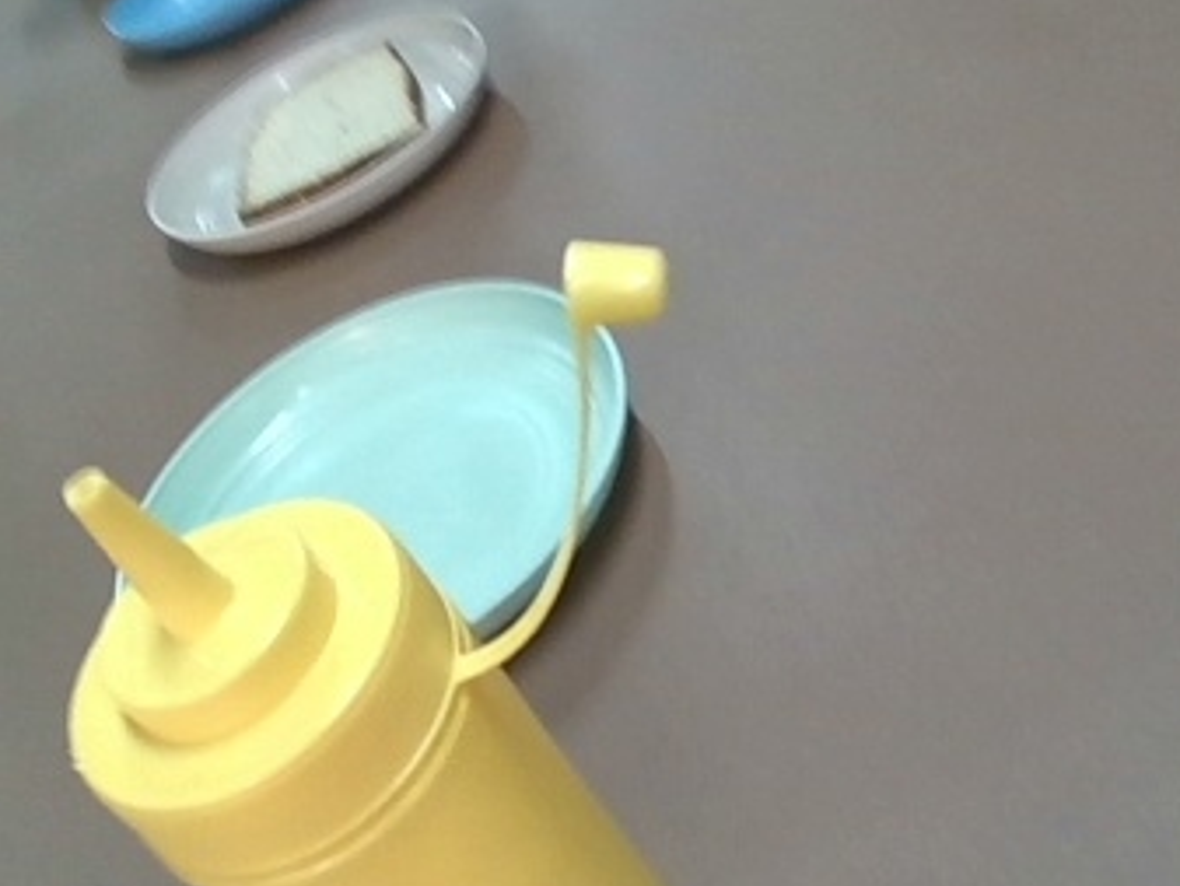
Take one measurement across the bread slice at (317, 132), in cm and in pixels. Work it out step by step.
True span ≈ 10.4 cm
Opposite edges: (243, 179), (410, 76)
Span in pixels = √((410 − 243)² + (179 − 76)²) = 196 px
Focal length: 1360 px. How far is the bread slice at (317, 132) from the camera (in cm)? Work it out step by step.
Depth = focal length × true span / span in pixels = 1360 × 10.4 / 196 = 72.2 cm
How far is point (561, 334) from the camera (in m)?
0.501
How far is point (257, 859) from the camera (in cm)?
20.5
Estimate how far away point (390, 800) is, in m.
0.208
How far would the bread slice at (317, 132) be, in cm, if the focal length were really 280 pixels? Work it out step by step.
Depth = focal length × true span / span in pixels = 280 × 10.4 / 196 = 14.9 cm
